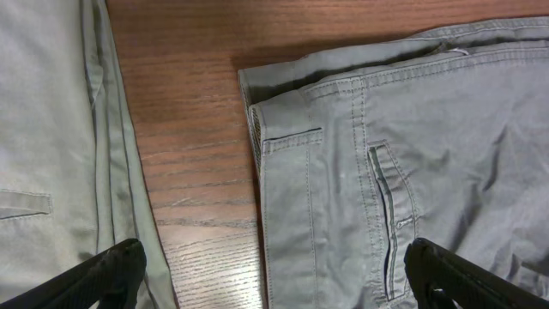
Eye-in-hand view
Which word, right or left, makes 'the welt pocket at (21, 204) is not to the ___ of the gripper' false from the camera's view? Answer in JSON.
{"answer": "left"}
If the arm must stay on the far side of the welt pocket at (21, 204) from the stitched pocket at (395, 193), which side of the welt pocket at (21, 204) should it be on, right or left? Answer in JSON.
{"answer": "left"}
